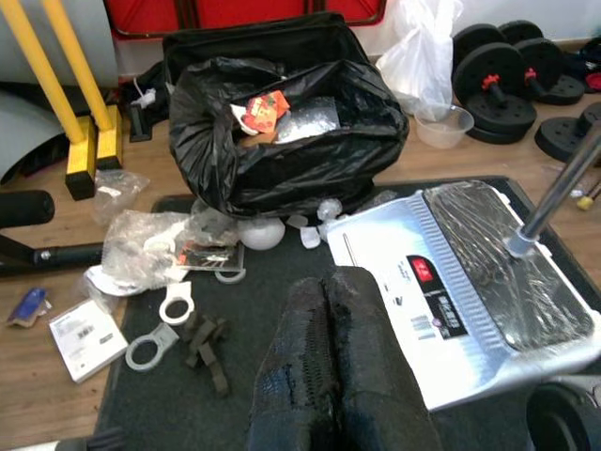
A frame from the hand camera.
> Between the white bag near column 416, row 66 and the image centre, which has the larger pixel x-coordinate, the centre or the object?
the object
> To push the white bag near column 416, row 66 off the nearer of the photo's left and right edges, which side of it do I poke, left or right?
left
